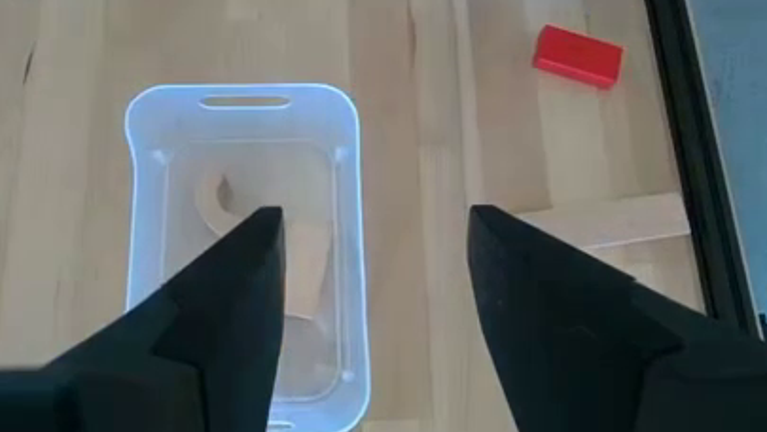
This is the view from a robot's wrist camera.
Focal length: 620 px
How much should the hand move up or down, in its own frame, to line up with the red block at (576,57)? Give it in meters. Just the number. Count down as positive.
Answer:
0.055
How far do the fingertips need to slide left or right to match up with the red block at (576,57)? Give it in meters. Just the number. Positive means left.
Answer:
-0.179
